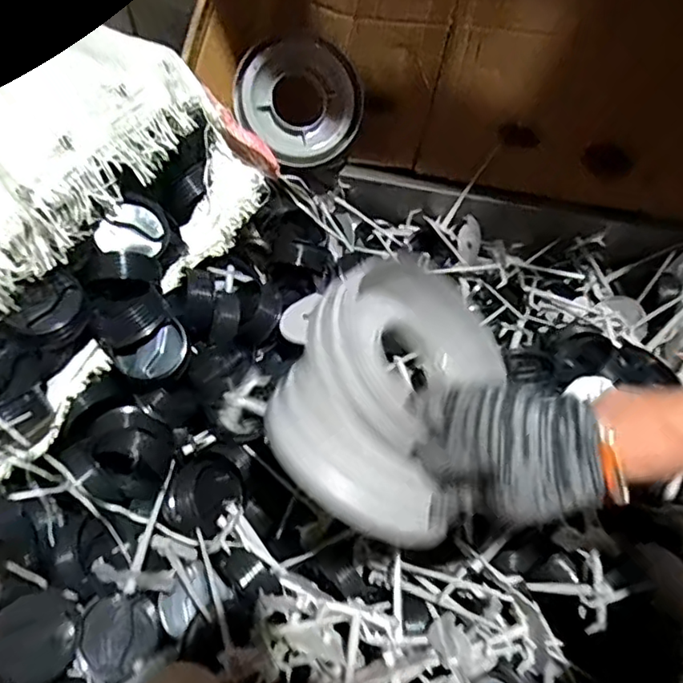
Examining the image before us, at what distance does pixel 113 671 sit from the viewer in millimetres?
482

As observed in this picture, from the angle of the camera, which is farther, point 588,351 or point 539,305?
point 539,305

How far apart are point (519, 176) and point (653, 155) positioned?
495 mm

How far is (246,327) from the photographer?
64.2 centimetres

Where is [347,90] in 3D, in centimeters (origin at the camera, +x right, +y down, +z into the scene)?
(0.8, -33.3, 81.2)

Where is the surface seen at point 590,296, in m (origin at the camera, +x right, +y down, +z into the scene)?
(0.331, -0.060, 0.813)

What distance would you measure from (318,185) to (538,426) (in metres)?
0.601

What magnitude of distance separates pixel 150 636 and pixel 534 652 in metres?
0.316

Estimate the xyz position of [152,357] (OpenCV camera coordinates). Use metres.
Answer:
(-0.173, 0.015, 0.562)

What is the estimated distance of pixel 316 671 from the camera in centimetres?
48.9

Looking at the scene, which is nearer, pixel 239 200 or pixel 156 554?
pixel 156 554

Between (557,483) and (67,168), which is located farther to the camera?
(67,168)

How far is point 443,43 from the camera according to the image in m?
0.867

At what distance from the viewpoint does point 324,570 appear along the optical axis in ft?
1.736

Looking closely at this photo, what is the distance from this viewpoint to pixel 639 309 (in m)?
0.755

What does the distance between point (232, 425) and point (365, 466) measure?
199 mm

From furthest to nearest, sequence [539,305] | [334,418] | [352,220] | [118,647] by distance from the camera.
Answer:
[352,220], [539,305], [118,647], [334,418]

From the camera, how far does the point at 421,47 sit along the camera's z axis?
2.841ft

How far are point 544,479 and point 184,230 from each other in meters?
0.504

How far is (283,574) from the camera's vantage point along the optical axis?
53.7 centimetres

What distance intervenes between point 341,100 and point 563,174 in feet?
1.078

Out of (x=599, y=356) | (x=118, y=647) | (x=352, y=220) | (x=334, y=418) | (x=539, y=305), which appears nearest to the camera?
(x=334, y=418)

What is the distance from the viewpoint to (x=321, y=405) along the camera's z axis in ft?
1.320
